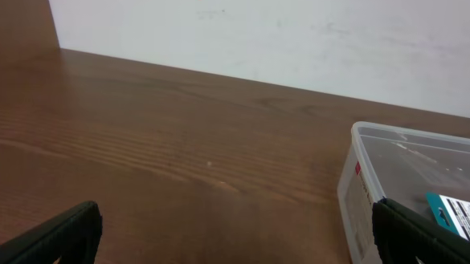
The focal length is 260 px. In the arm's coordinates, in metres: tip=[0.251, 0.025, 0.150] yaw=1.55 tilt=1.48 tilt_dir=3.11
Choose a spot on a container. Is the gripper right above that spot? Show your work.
Container: pixel (406, 163)
Going straight down, the gripper lands: below the picture
Offset right in the picture ≈ 0.212 m
Offset up in the picture ≈ 0.183 m
Picture right, in the arm's axes = (cos(yaw), sin(yaw)) = (cos(1.55), sin(1.55)) = (0.021, 1.000)
Picture up, in the arm's axes = (-sin(yaw), cos(yaw)) = (-1.000, 0.021)
Move = offset right · picture right + offset up · picture up = 0.212 · (0.021, 1.000) + 0.183 · (-1.000, 0.021) = (-0.179, 0.216) m
Goal = tip + move = (0.251, 0.025) + (-0.179, 0.216) = (0.072, 0.241) m
Distance to move = √((-0.179)² + 0.216²) = 0.281 m
Lined up (within 0.02 m)? 0.281 ≥ 0.02, so no
